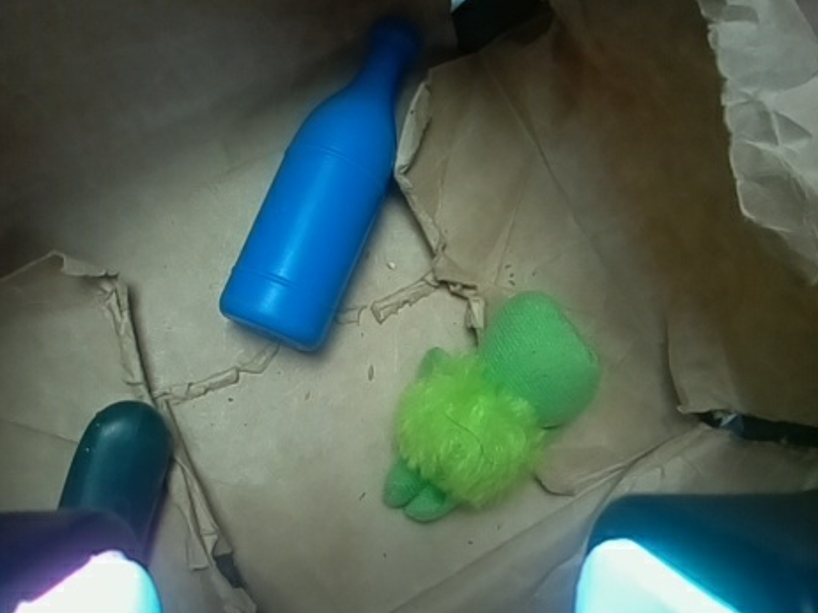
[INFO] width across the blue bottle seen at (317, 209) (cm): 3
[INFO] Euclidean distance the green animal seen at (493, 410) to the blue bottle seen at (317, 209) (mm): 76
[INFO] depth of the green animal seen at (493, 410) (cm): 16
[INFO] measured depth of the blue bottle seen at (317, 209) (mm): 171
